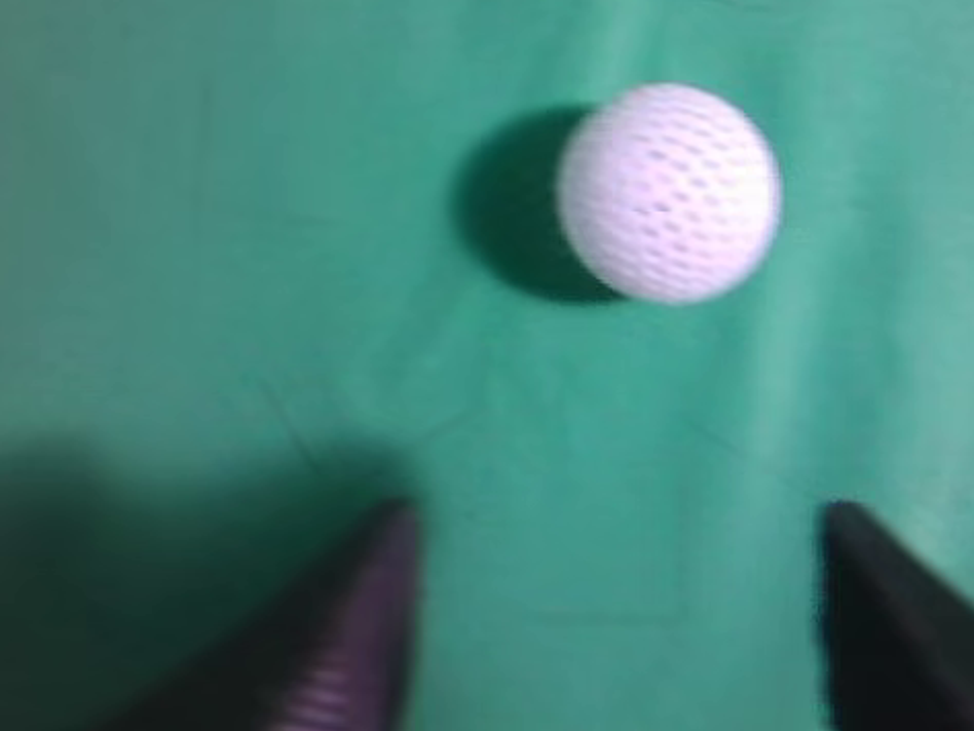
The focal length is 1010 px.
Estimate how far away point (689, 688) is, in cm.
21.0
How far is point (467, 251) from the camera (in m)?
0.21
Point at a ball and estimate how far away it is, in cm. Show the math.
Position in the image: (668, 177)
Endpoints: (557, 194), (779, 194)
Apparent size = 779 - 557 = 222 px
Real size ≈ 4.2 cm
Distance from the camera = focal length × real size / apparent size = 1010 × 4.2 / 222 = 19.1 cm
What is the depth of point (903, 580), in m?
0.10
